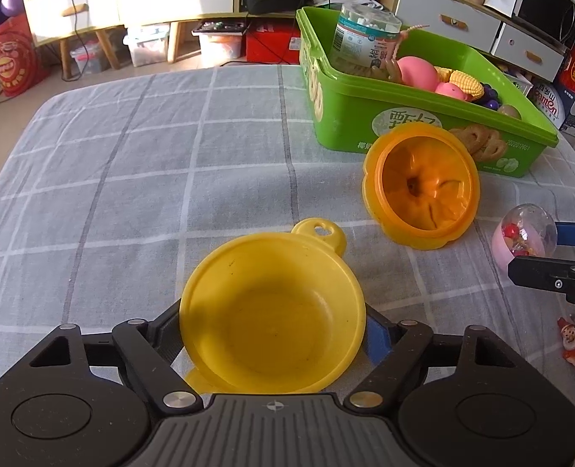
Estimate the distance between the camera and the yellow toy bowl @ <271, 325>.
139 millimeters
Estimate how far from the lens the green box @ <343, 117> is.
213 millimeters
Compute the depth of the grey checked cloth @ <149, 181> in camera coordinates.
210 millimeters
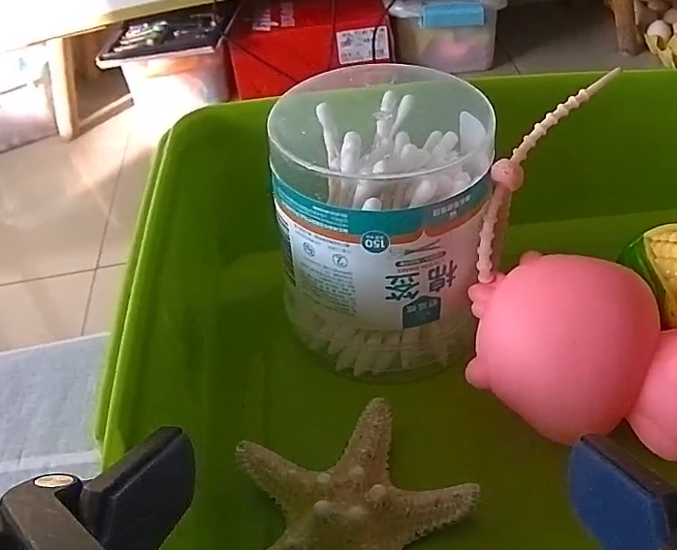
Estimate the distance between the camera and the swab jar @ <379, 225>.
194 millimeters
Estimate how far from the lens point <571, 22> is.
1148 millimeters
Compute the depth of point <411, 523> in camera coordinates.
187 millimeters
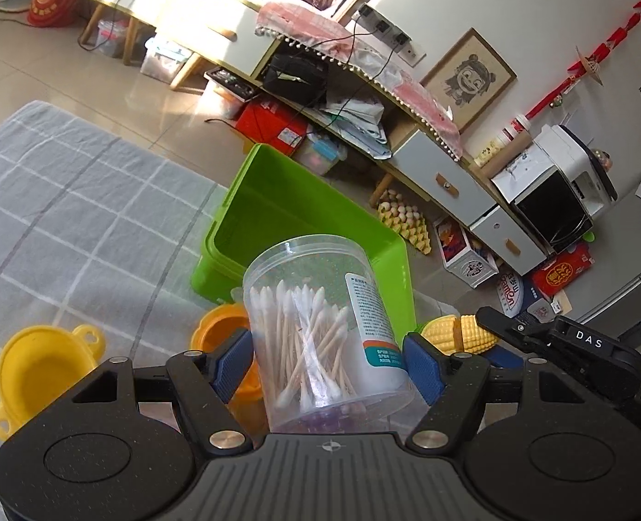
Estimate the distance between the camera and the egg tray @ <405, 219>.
1423 millimeters
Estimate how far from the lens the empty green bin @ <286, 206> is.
462 millimeters
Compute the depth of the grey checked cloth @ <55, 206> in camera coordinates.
258 millimeters
